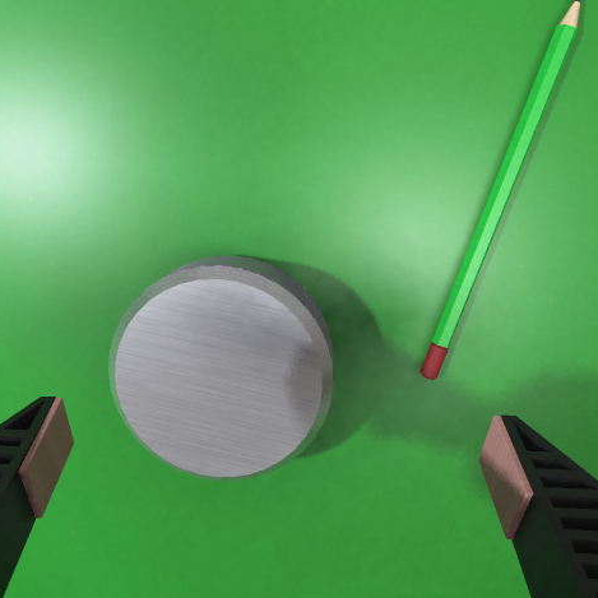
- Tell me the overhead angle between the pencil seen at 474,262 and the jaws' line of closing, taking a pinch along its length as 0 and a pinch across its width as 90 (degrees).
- roughly 75°
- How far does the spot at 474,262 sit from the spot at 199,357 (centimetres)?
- roughly 11 centimetres
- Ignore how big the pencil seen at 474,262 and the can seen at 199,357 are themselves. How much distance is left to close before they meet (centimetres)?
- roughly 4 centimetres
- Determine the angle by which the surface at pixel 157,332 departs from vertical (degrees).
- roughly 90°
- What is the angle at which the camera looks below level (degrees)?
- roughly 77°
